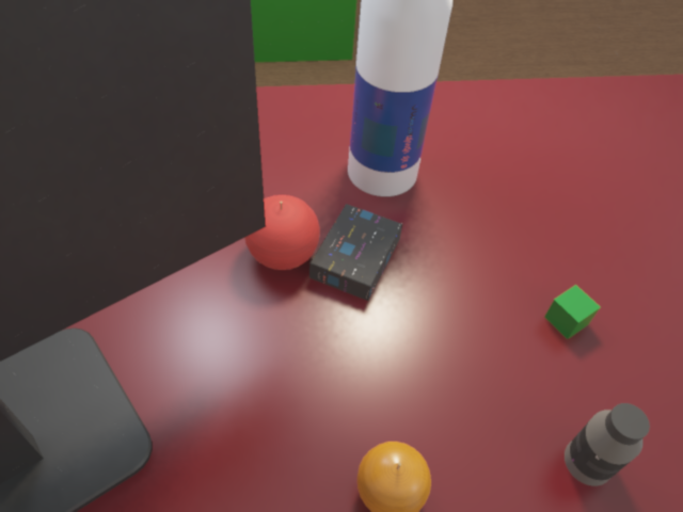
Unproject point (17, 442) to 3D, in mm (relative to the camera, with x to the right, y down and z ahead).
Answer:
(-258, 148, 493)

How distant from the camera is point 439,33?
0.60 metres

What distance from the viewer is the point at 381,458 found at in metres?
0.50

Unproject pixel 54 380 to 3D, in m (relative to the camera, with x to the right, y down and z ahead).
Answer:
(-0.267, 0.116, 0.576)

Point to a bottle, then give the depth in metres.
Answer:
(606, 444), 0.501 metres

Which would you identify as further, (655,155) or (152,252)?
(655,155)

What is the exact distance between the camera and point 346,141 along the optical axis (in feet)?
2.68

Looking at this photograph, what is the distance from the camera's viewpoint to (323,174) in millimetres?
776

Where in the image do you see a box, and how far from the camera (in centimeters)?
[355, 252], 66.5 centimeters

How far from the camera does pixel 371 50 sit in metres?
0.61

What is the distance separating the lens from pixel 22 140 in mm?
352

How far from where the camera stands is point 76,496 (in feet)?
1.68

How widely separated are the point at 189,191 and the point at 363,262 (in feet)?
0.80

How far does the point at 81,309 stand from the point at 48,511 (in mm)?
174

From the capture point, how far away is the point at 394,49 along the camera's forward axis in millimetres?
599

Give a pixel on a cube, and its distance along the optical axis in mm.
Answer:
[571,312], 625 mm

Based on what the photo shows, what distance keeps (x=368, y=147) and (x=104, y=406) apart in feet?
1.27

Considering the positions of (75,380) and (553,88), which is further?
(553,88)

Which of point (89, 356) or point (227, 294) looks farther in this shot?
point (227, 294)

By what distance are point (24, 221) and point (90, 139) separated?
0.224 feet
